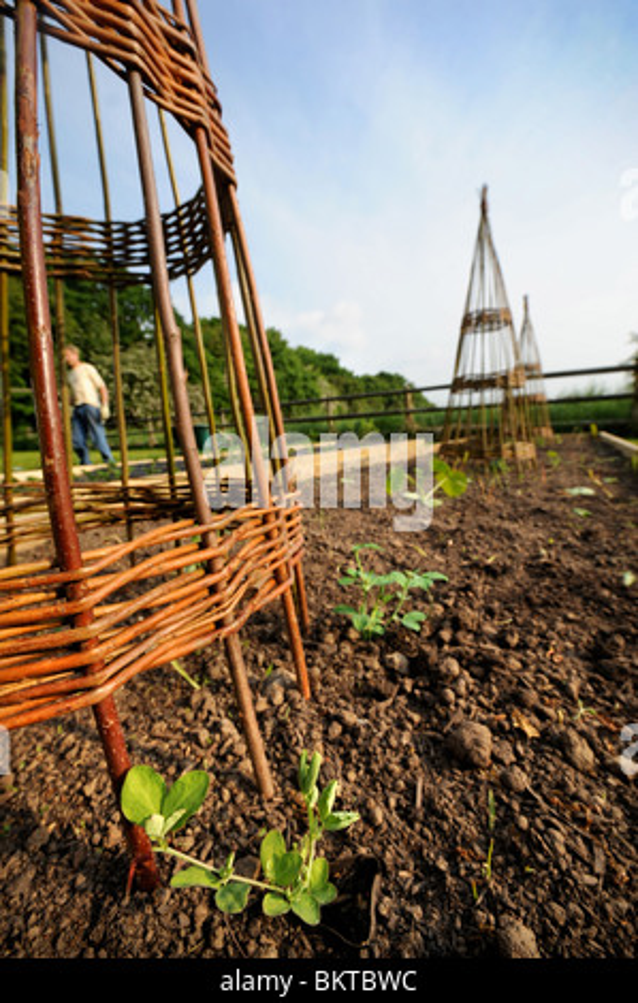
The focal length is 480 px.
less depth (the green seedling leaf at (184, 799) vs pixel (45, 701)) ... pixel (45, 701)
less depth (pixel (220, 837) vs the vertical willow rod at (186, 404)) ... the vertical willow rod at (186, 404)
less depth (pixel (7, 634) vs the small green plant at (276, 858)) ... pixel (7, 634)
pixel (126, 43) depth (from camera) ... 29.8 centimetres
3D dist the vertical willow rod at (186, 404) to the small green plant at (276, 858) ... 31.0 centimetres
